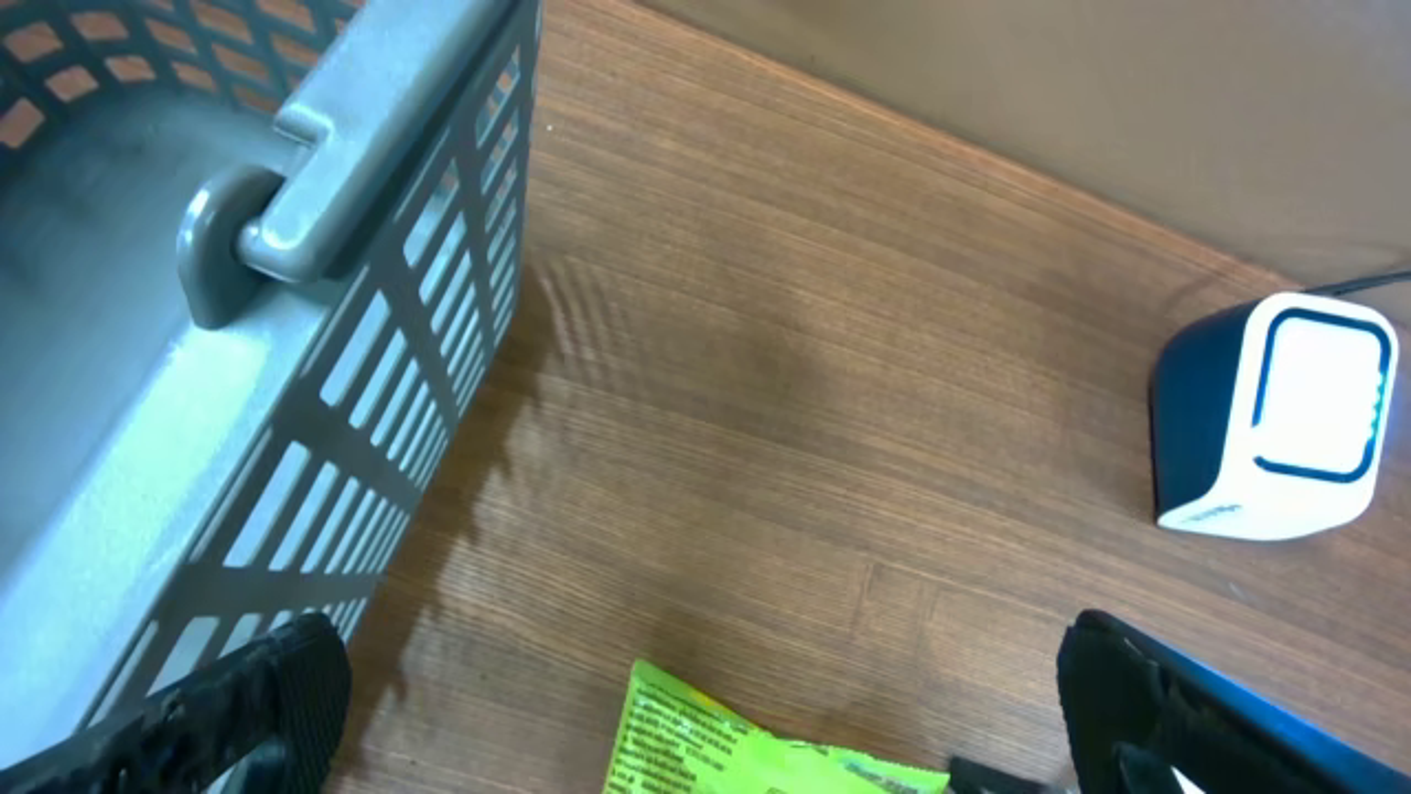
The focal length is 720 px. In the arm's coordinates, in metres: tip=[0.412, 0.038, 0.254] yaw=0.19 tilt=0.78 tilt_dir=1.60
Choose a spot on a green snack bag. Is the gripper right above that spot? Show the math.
Green snack bag: at (688, 750)
Going straight down, the gripper lands at: (618, 635)
Offset right in the picture ≈ 0.031 m
Offset up in the picture ≈ -0.047 m
Picture right, in the arm's axes = (cos(yaw), sin(yaw)) = (cos(0.19), sin(0.19)) = (0.982, 0.189)
Picture up, in the arm's axes = (-sin(yaw), cos(yaw)) = (-0.189, 0.982)
Move = offset right * picture right + offset up * picture up = 0.031 * (0.982, 0.189) + (-0.047) * (-0.189, 0.982) = (0.039, -0.040) m
Goal = tip + move = (0.412, 0.038) + (0.039, -0.040) = (0.451, -0.002) m
Length of the move = sqrt(0.039^2 + (-0.040)^2) = 0.056 m
Lined up (within 0.02 m)? 0.056 >= 0.02, so no
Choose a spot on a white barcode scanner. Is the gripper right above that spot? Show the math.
White barcode scanner: at (1275, 373)
Going straight down, the gripper lands at: (618, 635)
Offset right in the picture ≈ 0.319 m
Offset up in the picture ≈ 0.129 m
Picture right, in the arm's axes = (cos(yaw), sin(yaw)) = (cos(0.19), sin(0.19)) = (0.982, 0.189)
Picture up, in the arm's axes = (-sin(yaw), cos(yaw)) = (-0.189, 0.982)
Move = offset right * picture right + offset up * picture up = 0.319 * (0.982, 0.189) + 0.129 * (-0.189, 0.982) = (0.289, 0.187) m
Goal = tip + move = (0.412, 0.038) + (0.289, 0.187) = (0.701, 0.225) m
Length of the move = sqrt(0.289^2 + 0.187^2) = 0.344 m
Lined up (within 0.02 m)? 0.344 >= 0.02, so no
